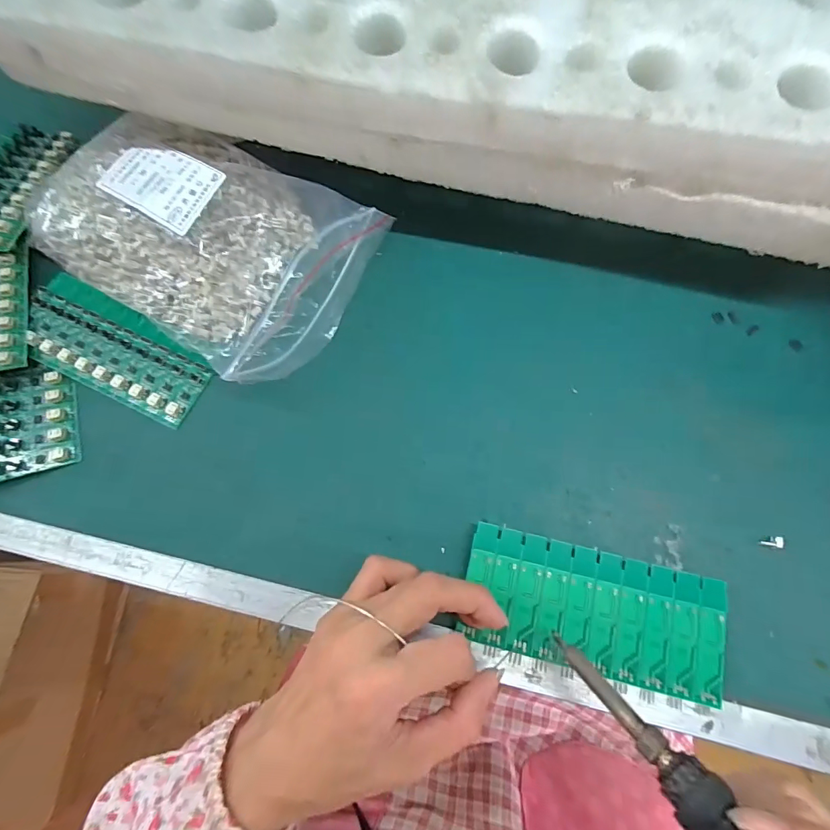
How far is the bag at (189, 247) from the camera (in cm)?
30.0
